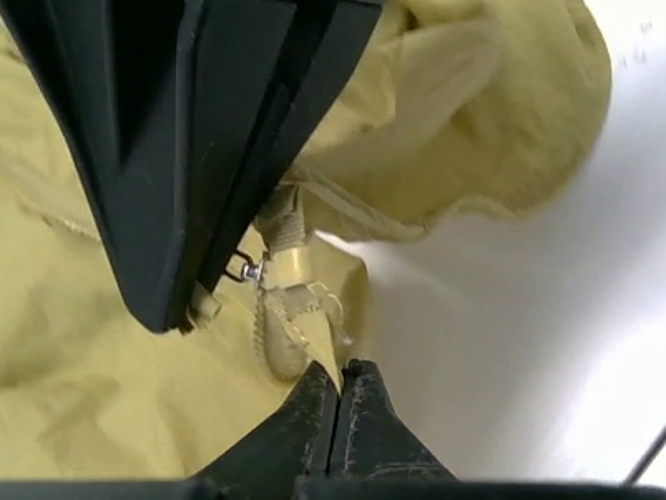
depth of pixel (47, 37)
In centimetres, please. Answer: 12.9 centimetres
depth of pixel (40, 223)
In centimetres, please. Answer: 34.5 centimetres
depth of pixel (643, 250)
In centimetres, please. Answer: 26.9 centimetres
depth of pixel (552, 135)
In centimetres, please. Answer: 28.1 centimetres
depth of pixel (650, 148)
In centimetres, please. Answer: 28.1 centimetres
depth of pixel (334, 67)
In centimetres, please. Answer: 13.0 centimetres
